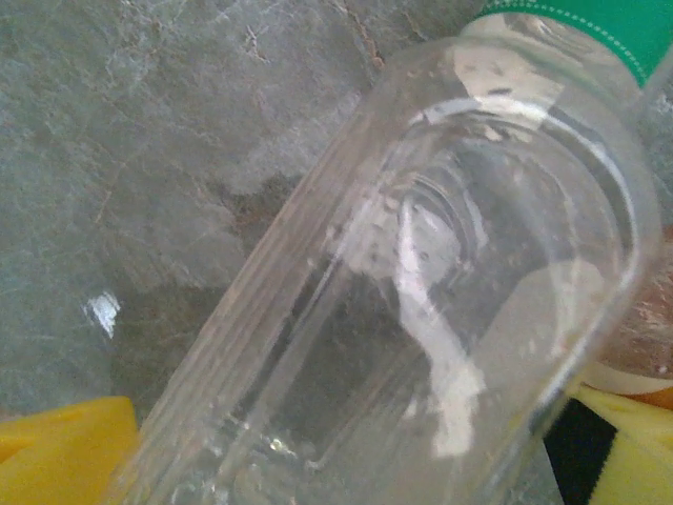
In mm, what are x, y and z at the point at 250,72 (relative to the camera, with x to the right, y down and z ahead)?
(-21, -48, 108)

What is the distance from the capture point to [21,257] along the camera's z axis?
0.107 metres

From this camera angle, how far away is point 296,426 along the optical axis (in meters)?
0.116

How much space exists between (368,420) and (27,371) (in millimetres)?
93

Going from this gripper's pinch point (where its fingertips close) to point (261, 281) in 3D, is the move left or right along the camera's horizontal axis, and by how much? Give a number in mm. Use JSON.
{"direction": "left", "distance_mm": 20}

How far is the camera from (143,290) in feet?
0.362

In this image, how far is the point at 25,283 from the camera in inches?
4.22

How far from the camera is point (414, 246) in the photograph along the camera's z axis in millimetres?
113

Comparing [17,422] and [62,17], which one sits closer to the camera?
[17,422]

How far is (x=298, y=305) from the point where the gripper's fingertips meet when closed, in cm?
3.0

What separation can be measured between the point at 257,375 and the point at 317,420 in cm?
2.2

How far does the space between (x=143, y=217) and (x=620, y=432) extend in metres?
0.113

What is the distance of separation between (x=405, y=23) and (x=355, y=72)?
0.019m

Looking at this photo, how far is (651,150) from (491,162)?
56 millimetres

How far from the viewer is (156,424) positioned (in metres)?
0.112

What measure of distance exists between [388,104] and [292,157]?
29 millimetres

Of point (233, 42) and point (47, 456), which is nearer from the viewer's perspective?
point (47, 456)

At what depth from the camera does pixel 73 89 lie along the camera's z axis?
104mm

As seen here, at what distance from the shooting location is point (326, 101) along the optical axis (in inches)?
4.36

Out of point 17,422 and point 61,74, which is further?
point 61,74

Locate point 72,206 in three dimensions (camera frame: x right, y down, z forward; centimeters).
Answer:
(-6.7, -1.2, 10.7)

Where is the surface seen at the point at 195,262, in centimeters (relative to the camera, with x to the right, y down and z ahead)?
(-3.7, 0.2, 11.1)

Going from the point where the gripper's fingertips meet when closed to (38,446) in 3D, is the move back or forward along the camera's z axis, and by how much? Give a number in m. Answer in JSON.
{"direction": "back", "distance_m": 0.025}

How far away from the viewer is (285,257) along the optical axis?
0.113 metres

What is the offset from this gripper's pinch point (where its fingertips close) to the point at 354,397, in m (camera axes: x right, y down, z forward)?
(0.005, 0.006, 0.024)
